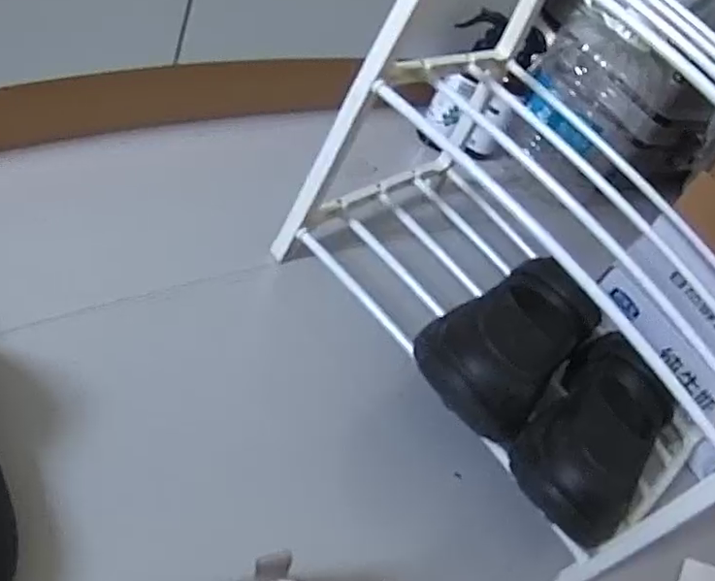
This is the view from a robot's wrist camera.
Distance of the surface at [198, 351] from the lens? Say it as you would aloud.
fifty-nine centimetres
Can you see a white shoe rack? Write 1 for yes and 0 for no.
1
